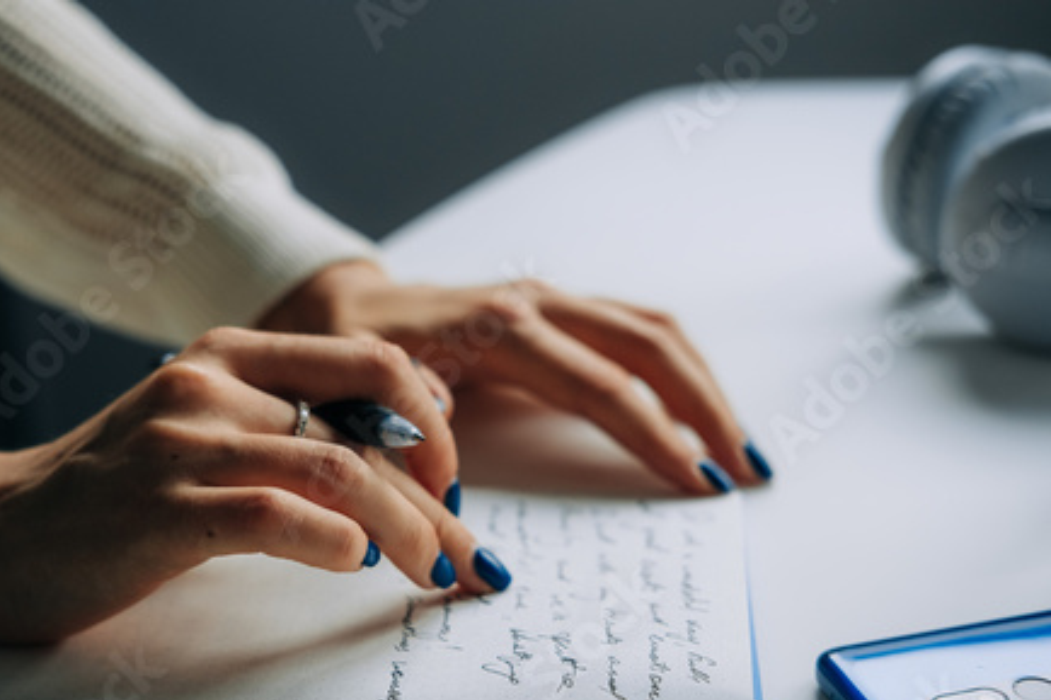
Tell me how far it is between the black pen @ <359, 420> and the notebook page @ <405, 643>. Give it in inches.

2.6 inches

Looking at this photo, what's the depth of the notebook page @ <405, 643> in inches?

19.3 inches

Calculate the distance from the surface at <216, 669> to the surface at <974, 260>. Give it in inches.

12.0 inches

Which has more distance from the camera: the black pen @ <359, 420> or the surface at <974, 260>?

the surface at <974, 260>

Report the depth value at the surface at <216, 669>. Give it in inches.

19.1 inches

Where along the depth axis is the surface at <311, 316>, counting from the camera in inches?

25.4 inches

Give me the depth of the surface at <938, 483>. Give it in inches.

22.5 inches

